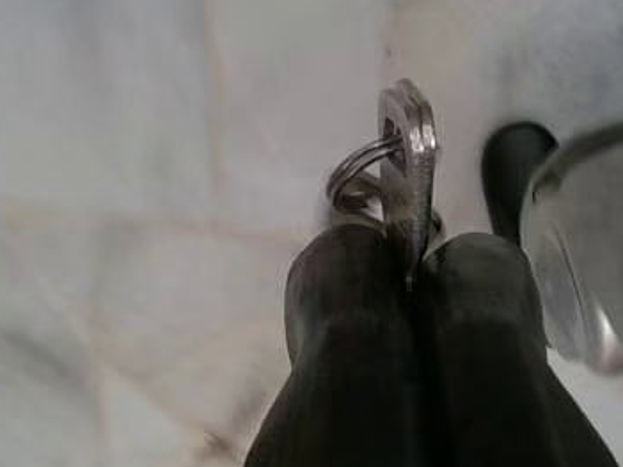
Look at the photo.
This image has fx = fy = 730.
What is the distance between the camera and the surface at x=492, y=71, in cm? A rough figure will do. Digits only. 59
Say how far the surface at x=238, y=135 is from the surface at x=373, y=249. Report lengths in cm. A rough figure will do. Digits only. 55
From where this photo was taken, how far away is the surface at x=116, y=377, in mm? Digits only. 709
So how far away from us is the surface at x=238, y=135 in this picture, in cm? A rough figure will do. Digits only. 63
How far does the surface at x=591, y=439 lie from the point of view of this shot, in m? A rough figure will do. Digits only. 0.06
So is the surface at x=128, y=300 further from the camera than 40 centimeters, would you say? yep
